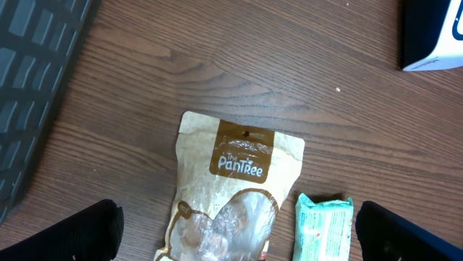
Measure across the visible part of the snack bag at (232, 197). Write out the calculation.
Actual size ≈ 12.5 cm
Endpoints: (177, 187), (279, 206)
Size in the image = √((279 - 177)² + (206 - 187)²) = 104 px
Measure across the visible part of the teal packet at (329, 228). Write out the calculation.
Actual size ≈ 6.9 cm
Endpoints: (296, 227), (350, 230)
Size in the image = √((350 - 296)² + (230 - 227)²) = 54 px
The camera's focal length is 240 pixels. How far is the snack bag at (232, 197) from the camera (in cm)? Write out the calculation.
Depth = focal length × actual size / size in the image = 240 × 12.5 / 104 = 28.8 cm
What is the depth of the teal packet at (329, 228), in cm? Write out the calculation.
Depth = focal length × actual size / size in the image = 240 × 6.9 / 54 = 30.7 cm
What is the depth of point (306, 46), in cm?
30.2
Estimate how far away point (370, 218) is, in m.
0.085
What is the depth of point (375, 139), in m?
0.323
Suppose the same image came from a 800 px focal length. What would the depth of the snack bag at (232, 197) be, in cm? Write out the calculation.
Depth = focal length × actual size / size in the image = 800 × 12.5 / 104 = 96.2 cm
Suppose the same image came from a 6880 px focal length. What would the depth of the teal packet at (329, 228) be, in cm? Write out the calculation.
Depth = focal length × actual size / size in the image = 6880 × 6.9 / 54 = 879.1 cm
